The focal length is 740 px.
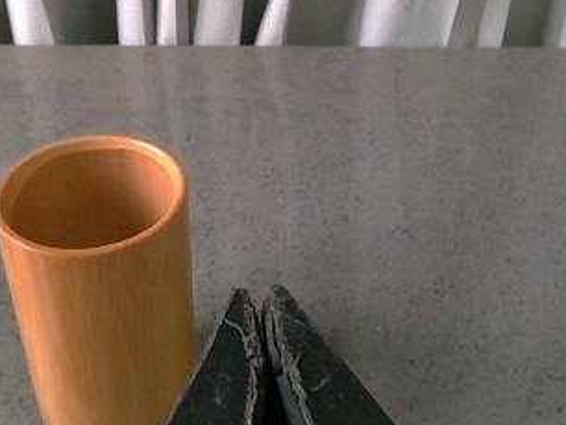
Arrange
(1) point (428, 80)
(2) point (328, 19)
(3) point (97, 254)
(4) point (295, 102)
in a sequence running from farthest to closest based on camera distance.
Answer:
(2) point (328, 19) > (1) point (428, 80) > (4) point (295, 102) > (3) point (97, 254)

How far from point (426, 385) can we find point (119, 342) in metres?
0.173

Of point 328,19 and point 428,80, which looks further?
point 328,19

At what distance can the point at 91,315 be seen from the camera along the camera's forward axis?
284 millimetres

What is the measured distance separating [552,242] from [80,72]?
40.4 cm

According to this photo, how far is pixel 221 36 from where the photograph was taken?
0.678 m

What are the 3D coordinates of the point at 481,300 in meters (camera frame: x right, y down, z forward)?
(0.114, 0.050, 0.447)

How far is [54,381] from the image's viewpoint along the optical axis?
0.313 meters

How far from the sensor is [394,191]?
52.4cm

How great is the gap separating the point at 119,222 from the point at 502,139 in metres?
0.344

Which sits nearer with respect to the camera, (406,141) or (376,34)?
(406,141)

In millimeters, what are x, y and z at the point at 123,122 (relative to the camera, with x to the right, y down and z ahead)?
(-128, -72, 577)

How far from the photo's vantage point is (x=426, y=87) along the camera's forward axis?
638 millimetres

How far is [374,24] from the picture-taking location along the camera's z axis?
2.243ft

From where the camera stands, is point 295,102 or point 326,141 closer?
point 326,141

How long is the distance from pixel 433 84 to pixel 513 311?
10.31 inches

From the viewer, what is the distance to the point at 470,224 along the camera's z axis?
500mm

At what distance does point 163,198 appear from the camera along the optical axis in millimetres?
321

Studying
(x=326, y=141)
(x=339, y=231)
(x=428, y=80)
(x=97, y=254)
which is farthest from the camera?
(x=428, y=80)

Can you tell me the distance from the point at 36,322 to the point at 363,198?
0.277 meters

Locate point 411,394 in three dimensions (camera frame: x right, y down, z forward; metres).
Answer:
(0.064, 0.091, 0.392)

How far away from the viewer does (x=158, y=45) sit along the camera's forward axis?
26.92 inches

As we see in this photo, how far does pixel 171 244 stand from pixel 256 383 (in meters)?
0.216
